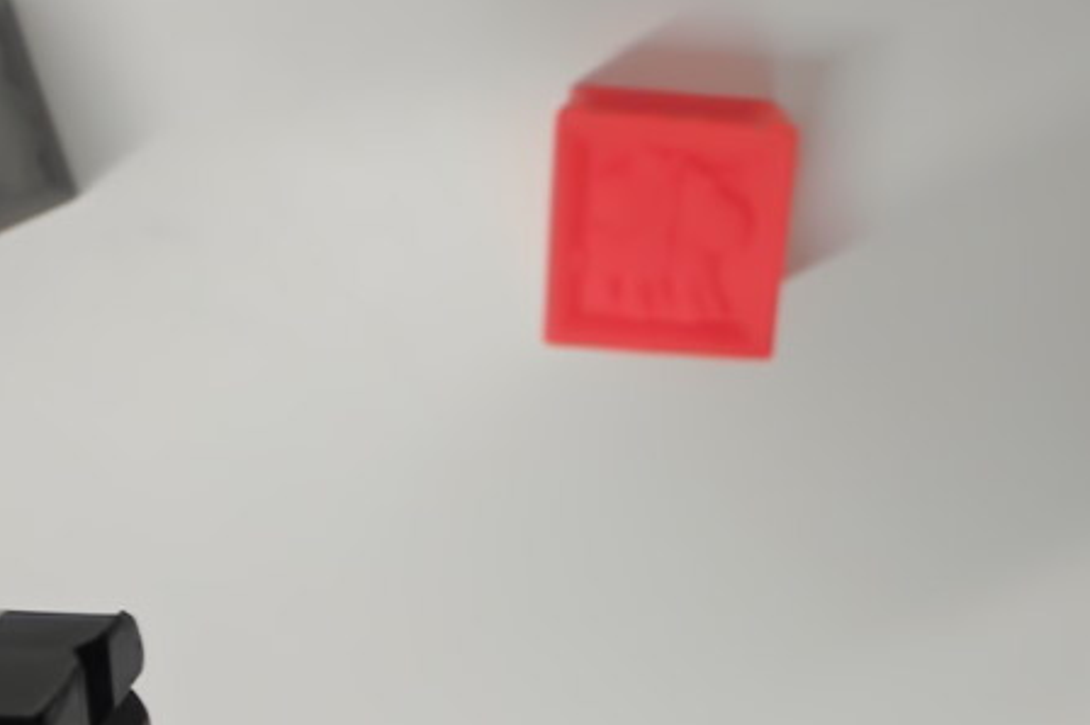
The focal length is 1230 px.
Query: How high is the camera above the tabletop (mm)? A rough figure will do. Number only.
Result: 322
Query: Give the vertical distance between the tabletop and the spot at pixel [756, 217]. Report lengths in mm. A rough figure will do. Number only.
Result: 49
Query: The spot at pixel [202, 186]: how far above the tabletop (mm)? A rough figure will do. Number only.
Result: 0
